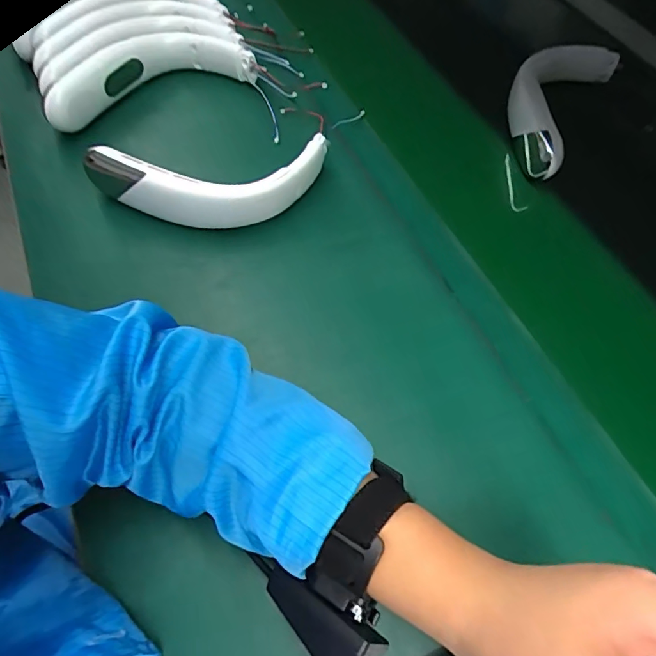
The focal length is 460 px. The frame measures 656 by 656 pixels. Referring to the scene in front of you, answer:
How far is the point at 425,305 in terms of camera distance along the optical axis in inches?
16.78

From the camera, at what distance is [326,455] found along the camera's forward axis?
10.13 inches

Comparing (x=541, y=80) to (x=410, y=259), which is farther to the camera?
(x=541, y=80)

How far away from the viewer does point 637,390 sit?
1.05m

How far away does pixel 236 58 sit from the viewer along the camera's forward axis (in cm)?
53.7

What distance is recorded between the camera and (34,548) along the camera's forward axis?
293 millimetres

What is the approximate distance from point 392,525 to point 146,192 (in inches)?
14.70

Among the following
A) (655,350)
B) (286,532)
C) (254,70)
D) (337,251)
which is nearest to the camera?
(286,532)

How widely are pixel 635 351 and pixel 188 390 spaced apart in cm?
110.1

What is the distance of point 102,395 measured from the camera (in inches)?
9.75

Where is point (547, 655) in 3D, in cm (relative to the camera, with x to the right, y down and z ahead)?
(8.0, 11.9, 16.9)

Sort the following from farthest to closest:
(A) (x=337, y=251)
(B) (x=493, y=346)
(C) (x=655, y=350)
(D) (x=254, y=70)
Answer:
(C) (x=655, y=350)
(D) (x=254, y=70)
(A) (x=337, y=251)
(B) (x=493, y=346)

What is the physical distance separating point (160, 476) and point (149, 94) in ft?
1.64

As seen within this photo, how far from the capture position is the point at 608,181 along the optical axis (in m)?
0.85

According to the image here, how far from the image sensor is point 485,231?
0.91m

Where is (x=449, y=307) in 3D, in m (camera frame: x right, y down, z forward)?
(0.111, -0.018, 0.424)

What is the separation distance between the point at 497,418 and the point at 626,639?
21.1cm

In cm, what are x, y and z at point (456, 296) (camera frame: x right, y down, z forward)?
(11.8, -2.9, 42.7)

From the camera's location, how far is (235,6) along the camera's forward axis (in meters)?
0.64

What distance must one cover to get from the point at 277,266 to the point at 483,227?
603 mm

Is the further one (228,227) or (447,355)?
(228,227)

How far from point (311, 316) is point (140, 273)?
196mm

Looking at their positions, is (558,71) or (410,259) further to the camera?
(558,71)
